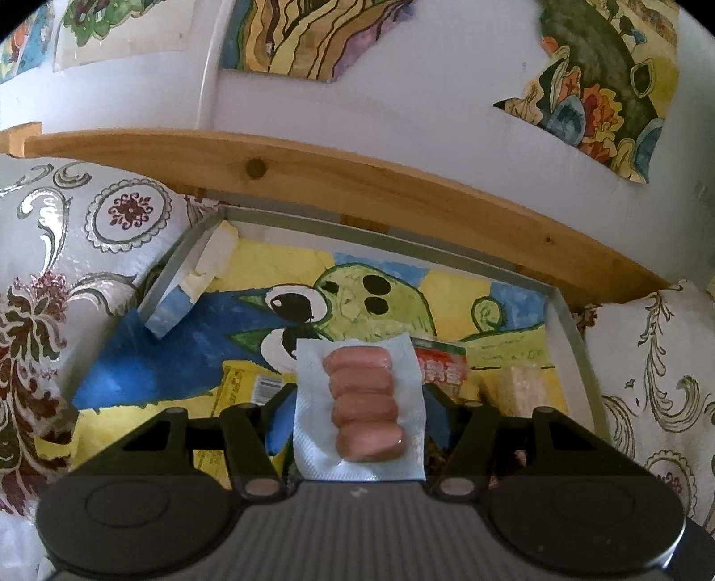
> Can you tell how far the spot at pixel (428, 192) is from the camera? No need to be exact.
273 millimetres.
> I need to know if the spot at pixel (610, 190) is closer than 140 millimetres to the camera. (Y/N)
N.
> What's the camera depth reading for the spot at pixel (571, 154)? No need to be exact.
294 millimetres.
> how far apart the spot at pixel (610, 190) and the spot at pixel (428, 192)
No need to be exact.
263 millimetres.
